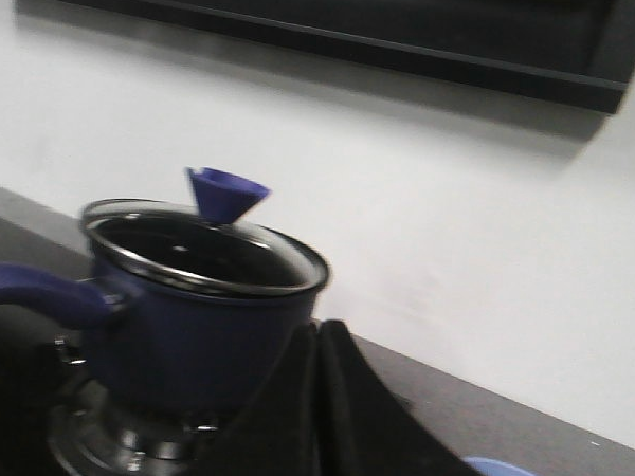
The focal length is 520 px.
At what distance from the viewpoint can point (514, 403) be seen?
0.558 metres

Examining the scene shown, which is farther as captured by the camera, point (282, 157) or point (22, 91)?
point (22, 91)

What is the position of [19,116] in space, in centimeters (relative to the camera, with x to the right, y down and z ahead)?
(-48.6, -19.8, 84.9)

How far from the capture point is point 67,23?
0.777 metres

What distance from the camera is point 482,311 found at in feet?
1.911

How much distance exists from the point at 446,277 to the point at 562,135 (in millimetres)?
192

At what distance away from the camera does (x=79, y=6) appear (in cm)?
76.1

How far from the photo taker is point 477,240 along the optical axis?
570 millimetres

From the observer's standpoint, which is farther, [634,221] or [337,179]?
[337,179]

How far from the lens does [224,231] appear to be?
1.317 ft

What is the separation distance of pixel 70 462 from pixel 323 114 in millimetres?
436

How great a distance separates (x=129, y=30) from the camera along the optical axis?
72.9 cm

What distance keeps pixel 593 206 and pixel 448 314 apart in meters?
0.191

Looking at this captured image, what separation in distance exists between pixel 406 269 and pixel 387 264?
2.3 centimetres

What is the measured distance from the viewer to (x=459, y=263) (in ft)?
1.914

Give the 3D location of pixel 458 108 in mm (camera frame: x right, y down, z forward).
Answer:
(152, -140, 554)

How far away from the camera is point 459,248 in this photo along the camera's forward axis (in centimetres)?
58.0

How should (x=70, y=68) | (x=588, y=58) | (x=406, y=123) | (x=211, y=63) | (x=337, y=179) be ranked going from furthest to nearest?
1. (x=70, y=68)
2. (x=211, y=63)
3. (x=337, y=179)
4. (x=406, y=123)
5. (x=588, y=58)

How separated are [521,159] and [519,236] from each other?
0.268ft

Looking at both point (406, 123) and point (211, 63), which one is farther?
point (211, 63)

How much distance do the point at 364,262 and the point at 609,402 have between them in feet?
0.965

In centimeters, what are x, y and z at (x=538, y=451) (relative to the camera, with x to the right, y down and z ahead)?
(20.3, 19.6, 48.6)

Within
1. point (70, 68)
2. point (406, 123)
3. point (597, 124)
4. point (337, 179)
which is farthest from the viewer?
point (70, 68)
